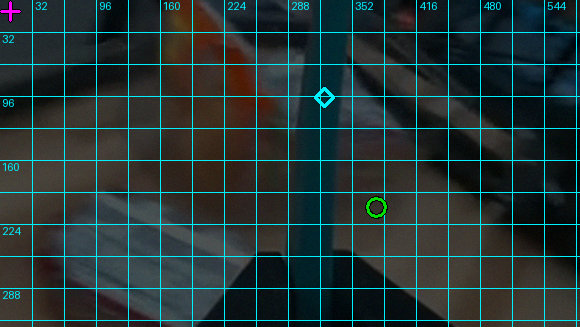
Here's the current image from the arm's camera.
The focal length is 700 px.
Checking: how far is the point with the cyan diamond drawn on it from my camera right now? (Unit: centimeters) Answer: 9.9 cm
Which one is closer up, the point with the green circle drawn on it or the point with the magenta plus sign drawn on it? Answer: The point with the green circle drawn on it
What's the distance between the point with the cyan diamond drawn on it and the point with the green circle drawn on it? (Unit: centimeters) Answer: 50.3 cm
